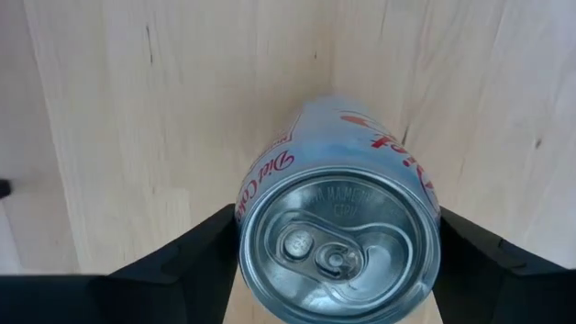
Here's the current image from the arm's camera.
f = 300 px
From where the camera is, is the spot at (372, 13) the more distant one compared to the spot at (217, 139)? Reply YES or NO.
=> NO.
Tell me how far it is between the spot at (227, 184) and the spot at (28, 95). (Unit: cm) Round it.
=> 14 cm.
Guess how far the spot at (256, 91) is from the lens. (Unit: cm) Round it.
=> 19 cm.
